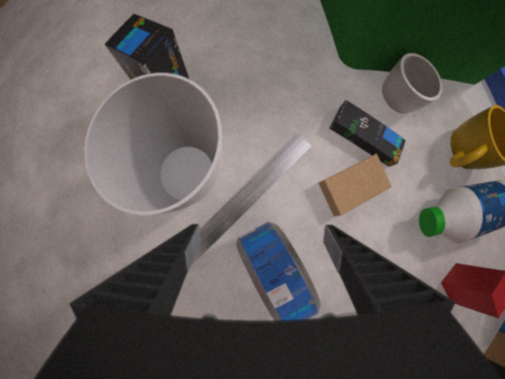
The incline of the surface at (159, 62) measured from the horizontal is 90 deg.
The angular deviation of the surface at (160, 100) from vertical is 5 deg.
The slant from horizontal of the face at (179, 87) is 87 deg.
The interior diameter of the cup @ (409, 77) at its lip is 2.0 inches.
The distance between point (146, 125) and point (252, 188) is 4.4 inches.
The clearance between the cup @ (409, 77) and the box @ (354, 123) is 1.4 inches.
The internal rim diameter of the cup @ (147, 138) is 3.1 inches.
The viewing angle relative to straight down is 7 deg.
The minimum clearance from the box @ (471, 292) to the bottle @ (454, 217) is 1.3 inches.
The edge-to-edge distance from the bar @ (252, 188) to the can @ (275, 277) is 0.9 inches.
